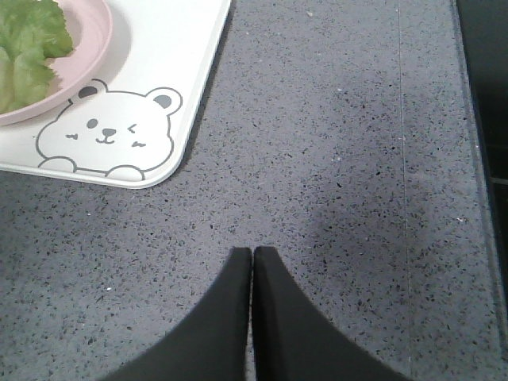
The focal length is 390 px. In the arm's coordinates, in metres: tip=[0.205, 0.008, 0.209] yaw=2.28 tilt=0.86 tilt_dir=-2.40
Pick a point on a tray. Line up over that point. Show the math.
Tray: pixel (121, 132)
Where the gripper would land: (255, 336)
Gap right in the image ~ -0.114 m
Gap up in the image ~ 0.160 m
Image right, in the arm's axes = (cos(yaw), sin(yaw)) = (cos(2.28), sin(2.28)) = (-0.651, 0.759)
Image up, in the arm's axes = (-sin(yaw), cos(yaw)) = (-0.759, -0.651)
Move = gap right * image right + gap up * image up = -0.114 * (-0.651, 0.759) + 0.160 * (-0.759, -0.651) = (-0.047, -0.191) m
Target = tip + move = (0.205, 0.008) + (-0.047, -0.191) = (0.158, -0.183) m
Distance to move = sqrt((-0.047)**2 + (-0.191)**2) = 0.197 m
Lined up before moving (within 0.02 m)? 0.197 >= 0.02, so no
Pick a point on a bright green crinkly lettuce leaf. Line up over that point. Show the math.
Bright green crinkly lettuce leaf: pixel (34, 36)
Where the gripper would land: (255, 336)
Gap right in the image ~ -0.205 m
Gap up in the image ~ 0.257 m
Image right, in the arm's axes = (cos(yaw), sin(yaw)) = (cos(2.28), sin(2.28)) = (-0.651, 0.759)
Image up, in the arm's axes = (-sin(yaw), cos(yaw)) = (-0.759, -0.651)
Move = gap right * image right + gap up * image up = -0.205 * (-0.651, 0.759) + 0.257 * (-0.759, -0.651) = (-0.062, -0.323) m
Target = tip + move = (0.205, 0.008) + (-0.062, -0.323) = (0.143, -0.315) m
Distance to move = sqrt((-0.062)**2 + (-0.323)**2) = 0.329 m
Lined up before moving (within 0.02 m)? 0.329 >= 0.02, so no
